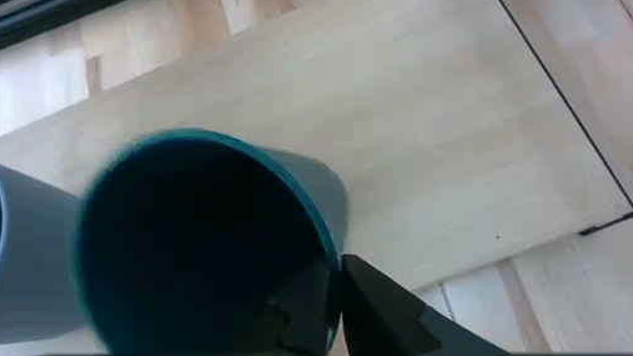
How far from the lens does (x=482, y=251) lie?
0.702 feet

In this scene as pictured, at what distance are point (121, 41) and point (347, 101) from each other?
0.743ft

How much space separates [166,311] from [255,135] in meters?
0.142

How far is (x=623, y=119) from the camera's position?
0.884 ft

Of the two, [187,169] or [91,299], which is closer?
[91,299]

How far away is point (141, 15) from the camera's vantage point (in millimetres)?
358

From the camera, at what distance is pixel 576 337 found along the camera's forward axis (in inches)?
9.08

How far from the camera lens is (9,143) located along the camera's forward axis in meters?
0.279

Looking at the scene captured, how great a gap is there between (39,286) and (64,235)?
0.026 metres

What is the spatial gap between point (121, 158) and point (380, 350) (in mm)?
83

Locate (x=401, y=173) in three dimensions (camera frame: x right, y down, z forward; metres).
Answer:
(0.048, -0.003, 0.234)

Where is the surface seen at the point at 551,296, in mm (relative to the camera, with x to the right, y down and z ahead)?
(138, 70, 239)

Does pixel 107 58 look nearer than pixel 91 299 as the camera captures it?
No

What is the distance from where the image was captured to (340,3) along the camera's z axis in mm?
276

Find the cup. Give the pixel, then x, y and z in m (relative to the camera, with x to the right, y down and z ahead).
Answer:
(200, 246), at (-0.048, 0.029, 0.165)

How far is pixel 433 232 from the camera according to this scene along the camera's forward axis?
221 mm

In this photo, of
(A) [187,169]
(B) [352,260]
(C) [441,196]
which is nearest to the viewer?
(B) [352,260]

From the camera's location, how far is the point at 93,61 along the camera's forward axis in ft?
1.147
